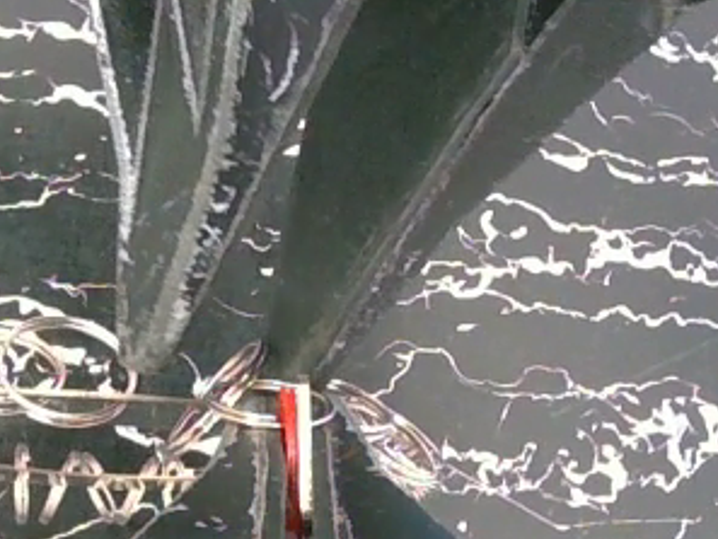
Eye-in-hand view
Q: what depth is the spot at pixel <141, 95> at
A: Relative to the camera, the spot at pixel <141, 95> sits at a depth of 13.7 cm.
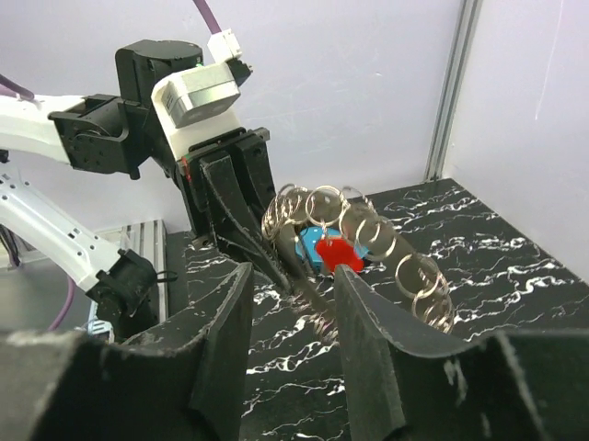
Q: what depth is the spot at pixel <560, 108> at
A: Relative to the camera, the spot at pixel <560, 108> sits at a depth of 63.0 cm.
